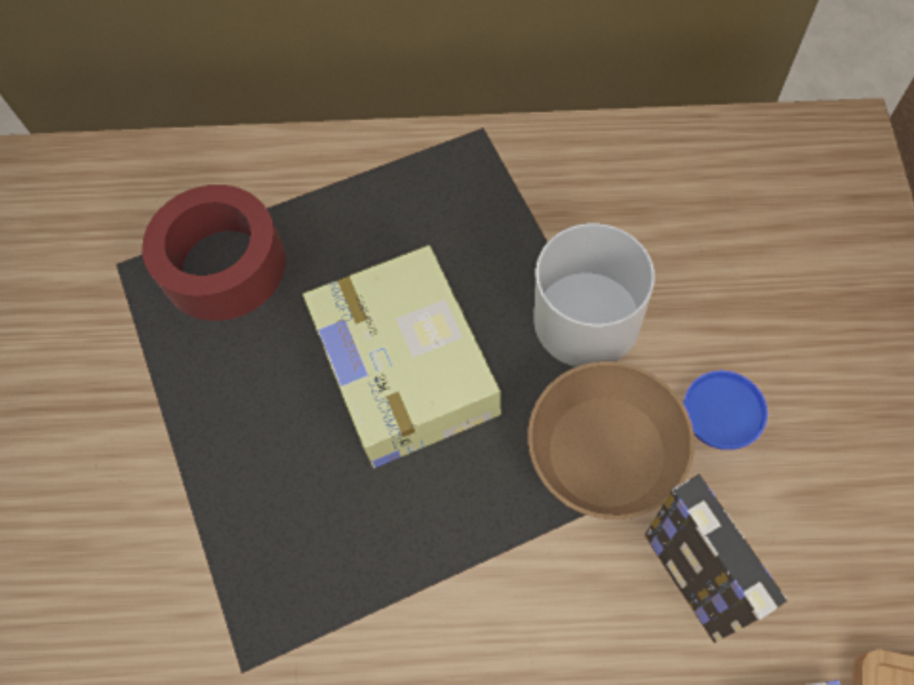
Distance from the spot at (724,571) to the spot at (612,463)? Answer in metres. Around 0.177 m
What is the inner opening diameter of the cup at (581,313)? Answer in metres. Around 0.092 m
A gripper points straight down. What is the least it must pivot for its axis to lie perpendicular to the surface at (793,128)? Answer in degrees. Around 0 degrees
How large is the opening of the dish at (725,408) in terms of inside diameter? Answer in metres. Around 0.065 m
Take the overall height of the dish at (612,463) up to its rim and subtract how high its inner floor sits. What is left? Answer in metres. Around 0.035 m
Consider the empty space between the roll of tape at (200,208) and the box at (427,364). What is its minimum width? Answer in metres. Around 0.051 m
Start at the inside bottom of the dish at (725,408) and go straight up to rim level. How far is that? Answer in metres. Around 0.008 m
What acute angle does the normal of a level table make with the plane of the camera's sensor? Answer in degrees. Around 65 degrees
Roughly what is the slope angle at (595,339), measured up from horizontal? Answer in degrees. Around 90 degrees
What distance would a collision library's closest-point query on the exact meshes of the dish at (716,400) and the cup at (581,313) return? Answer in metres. Around 0.061 m
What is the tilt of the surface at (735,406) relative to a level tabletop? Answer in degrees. Around 0 degrees
